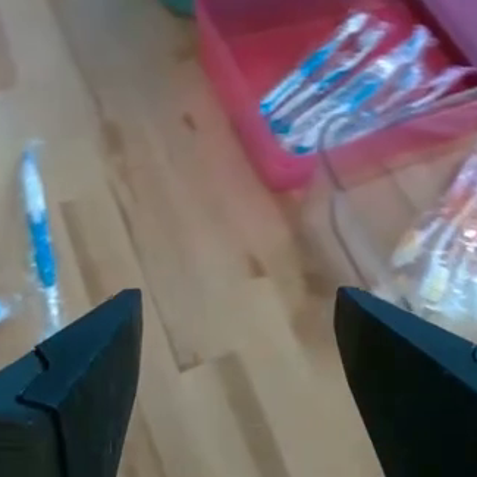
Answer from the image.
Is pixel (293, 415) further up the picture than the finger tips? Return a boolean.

False.

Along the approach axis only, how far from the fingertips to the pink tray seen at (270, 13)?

16 inches or so.

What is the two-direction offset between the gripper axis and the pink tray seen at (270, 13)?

Go 2 inches right and 4 inches up.

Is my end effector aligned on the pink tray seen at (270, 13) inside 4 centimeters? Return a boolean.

false

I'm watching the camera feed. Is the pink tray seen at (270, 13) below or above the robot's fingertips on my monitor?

In the picture, the pink tray seen at (270, 13) is above the robot's fingertips.

